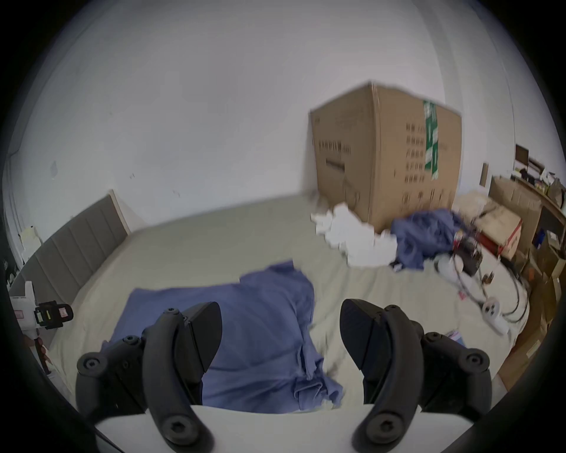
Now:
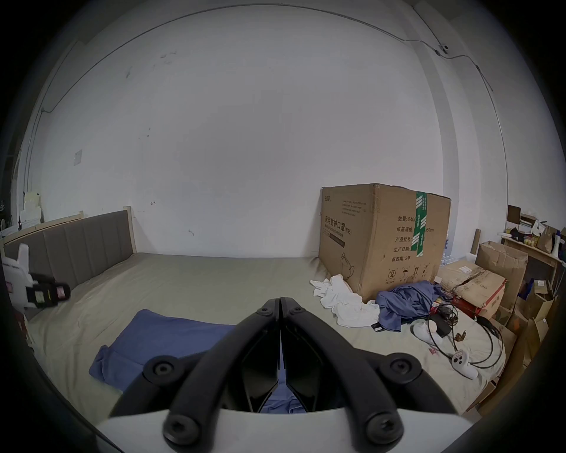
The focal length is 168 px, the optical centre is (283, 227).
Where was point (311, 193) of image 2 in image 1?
[298, 120]
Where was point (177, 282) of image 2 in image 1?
[168, 248]
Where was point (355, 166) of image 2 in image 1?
[345, 86]
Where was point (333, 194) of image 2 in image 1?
[323, 114]
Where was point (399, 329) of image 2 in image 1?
[422, 266]
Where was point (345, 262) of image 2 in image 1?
[348, 188]
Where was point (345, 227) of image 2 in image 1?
[342, 147]
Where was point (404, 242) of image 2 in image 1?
[417, 158]
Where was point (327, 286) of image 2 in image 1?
[330, 219]
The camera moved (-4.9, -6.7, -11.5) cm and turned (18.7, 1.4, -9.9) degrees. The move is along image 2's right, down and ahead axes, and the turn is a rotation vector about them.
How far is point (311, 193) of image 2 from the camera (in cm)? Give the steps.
In image 1: (298, 120)
Lens distortion: too large to triangulate
Estimated depth ≈ 111.7 cm
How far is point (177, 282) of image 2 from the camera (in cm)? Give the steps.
In image 1: (168, 248)
Lens distortion: too large to triangulate
Estimated depth ≈ 72.4 cm
